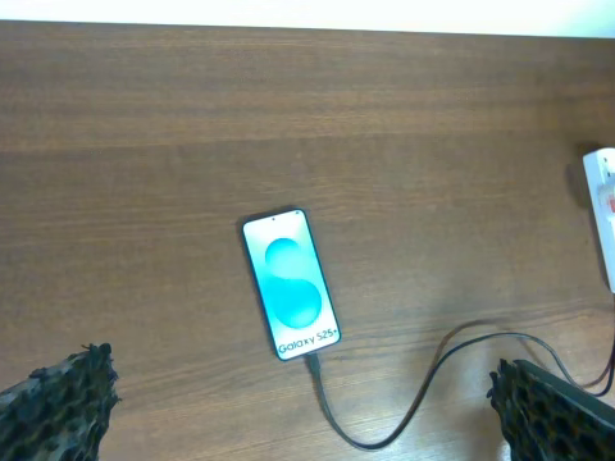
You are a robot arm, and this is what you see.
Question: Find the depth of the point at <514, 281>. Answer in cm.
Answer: It's 54.8 centimetres away.

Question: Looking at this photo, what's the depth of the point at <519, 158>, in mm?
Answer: It's about 587 millimetres away.

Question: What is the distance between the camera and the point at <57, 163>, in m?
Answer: The camera is 0.440 metres from the point at <57, 163>.

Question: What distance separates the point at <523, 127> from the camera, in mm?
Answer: Its depth is about 599 millimetres.

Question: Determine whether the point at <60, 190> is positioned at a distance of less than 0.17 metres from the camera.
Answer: No.

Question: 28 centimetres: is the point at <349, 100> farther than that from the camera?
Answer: Yes.

